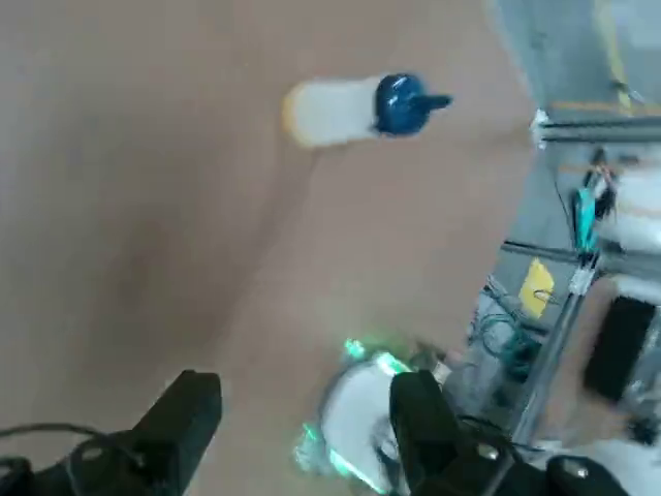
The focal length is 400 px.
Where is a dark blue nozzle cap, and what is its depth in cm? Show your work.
Location: (405, 107)
Edge pixels: (375, 104), (449, 104)
Size in the image = 449 − 375 = 74 px
Physical size ≈ 6.2 cm
Depth = focal length × physical size ÷ size in the image = 400 × 6.2 ÷ 74 = 33.5 cm
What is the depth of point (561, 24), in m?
2.240
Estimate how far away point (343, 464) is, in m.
0.605
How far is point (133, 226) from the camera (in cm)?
37.5
